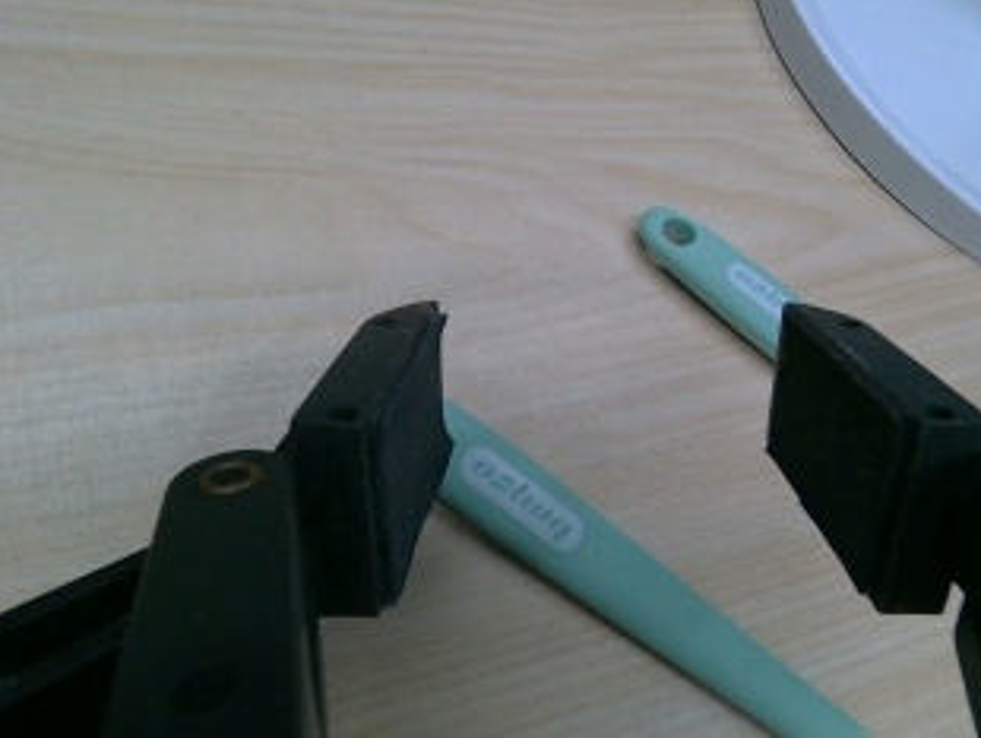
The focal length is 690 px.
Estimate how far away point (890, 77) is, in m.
0.20
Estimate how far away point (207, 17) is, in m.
0.15
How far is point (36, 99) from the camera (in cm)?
13.2
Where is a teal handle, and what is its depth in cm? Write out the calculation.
Position in the image: (498, 492)
Endpoints: (612, 623), (657, 565)
Size in the image = √((657 - 612)² + (623 - 565)²) = 73 px
Actual size ≈ 1.3 cm
Depth = focal length · actual size / size in the image = 690 · 1.3 / 73 = 12.3 cm
